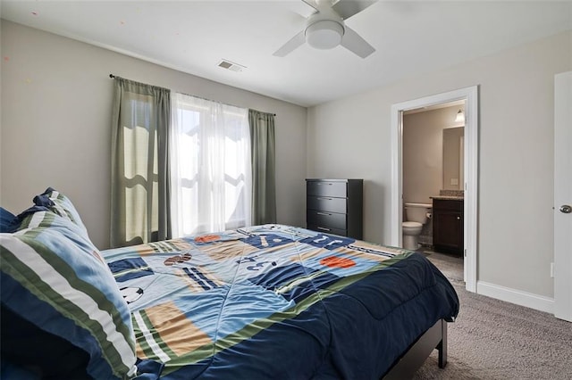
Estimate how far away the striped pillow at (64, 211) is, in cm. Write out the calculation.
Opposite edges: (33, 199), (87, 232)
True size ≈ 32.7 cm
Size in the image = sqrt((87 - 33)^2 + (232 - 199)^2) = 63 px
Focal length ≈ 260 px
Depth = focal length * true size / size in the image = 260 * 32.7 / 63 = 135.0 cm
